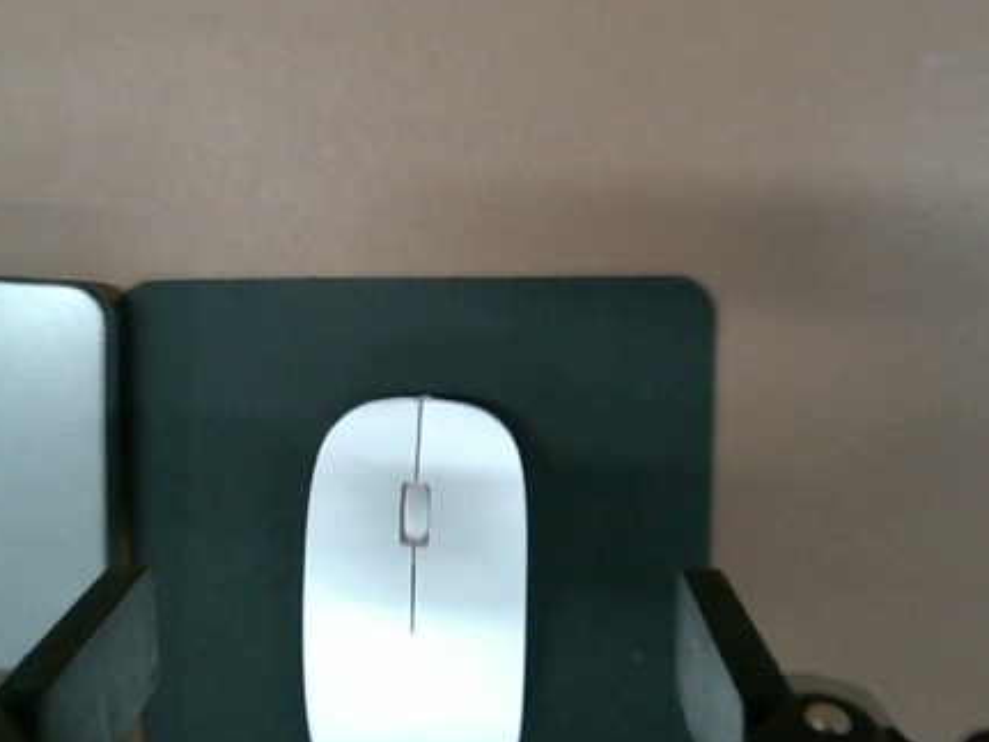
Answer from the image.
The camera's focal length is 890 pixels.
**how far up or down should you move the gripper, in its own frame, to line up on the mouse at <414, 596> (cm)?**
down: 3cm

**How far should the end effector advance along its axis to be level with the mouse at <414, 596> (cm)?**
7cm

